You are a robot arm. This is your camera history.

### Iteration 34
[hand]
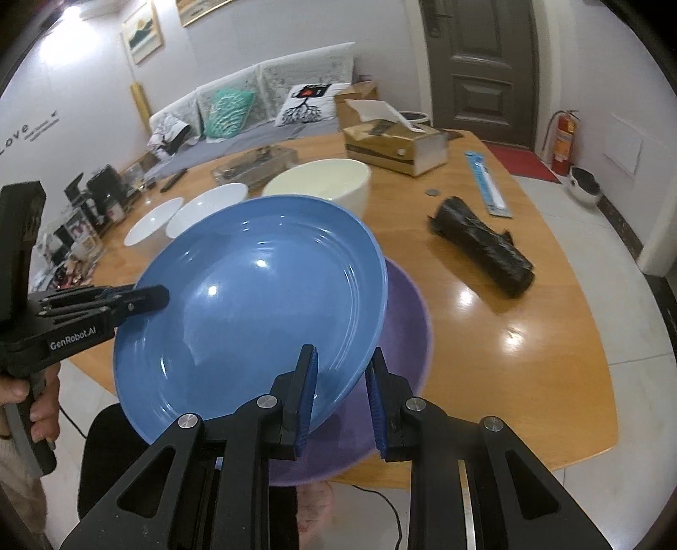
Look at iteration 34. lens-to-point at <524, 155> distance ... 139.4 centimetres
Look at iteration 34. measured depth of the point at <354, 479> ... 13.4 centimetres

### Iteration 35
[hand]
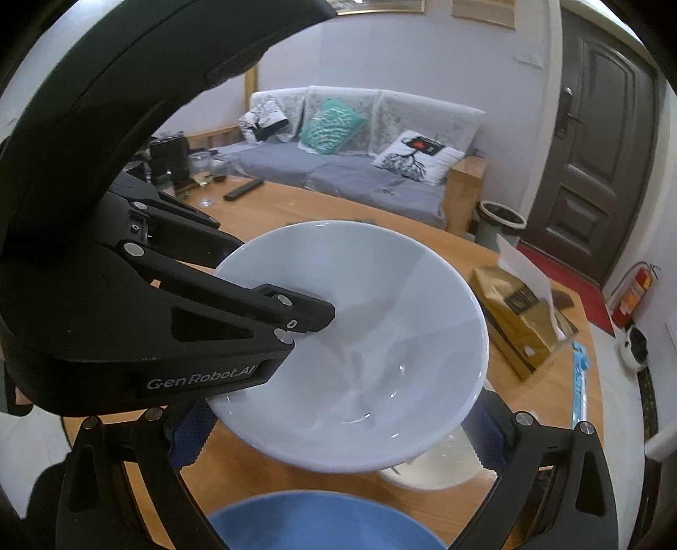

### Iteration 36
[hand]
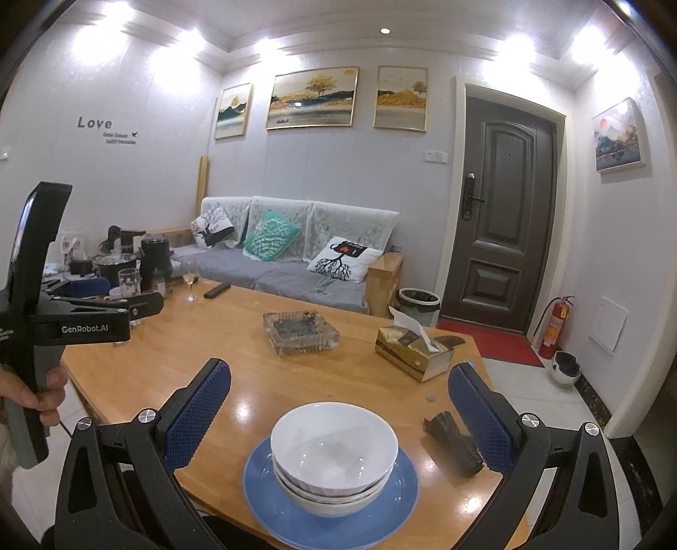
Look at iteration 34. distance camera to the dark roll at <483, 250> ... 20.4 centimetres
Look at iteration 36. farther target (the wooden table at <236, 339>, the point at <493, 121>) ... the point at <493, 121>
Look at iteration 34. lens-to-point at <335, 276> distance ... 16.7 centimetres
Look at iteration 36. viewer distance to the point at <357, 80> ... 161.0 centimetres
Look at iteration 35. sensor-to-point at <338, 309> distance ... 15.2 centimetres
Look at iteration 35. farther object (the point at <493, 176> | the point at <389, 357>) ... the point at <493, 176>
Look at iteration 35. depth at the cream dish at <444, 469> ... 17.9 centimetres
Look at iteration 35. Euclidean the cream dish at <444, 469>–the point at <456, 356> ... 16.1 centimetres
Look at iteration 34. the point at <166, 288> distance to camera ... 18.2 centimetres
